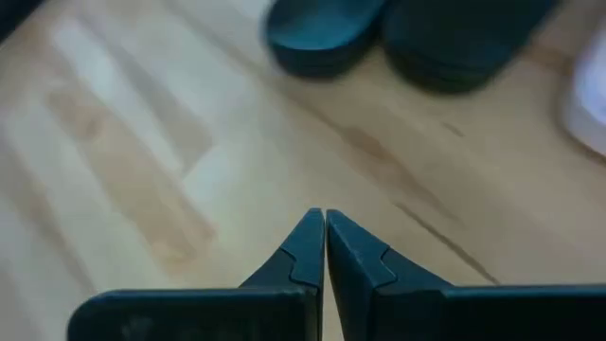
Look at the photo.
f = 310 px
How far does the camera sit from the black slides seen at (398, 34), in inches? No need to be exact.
7 inches
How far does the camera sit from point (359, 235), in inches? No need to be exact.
3 inches
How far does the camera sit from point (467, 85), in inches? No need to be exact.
7 inches
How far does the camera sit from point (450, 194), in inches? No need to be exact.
7 inches
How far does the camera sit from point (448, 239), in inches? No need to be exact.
7 inches
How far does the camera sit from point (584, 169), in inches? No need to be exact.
6 inches
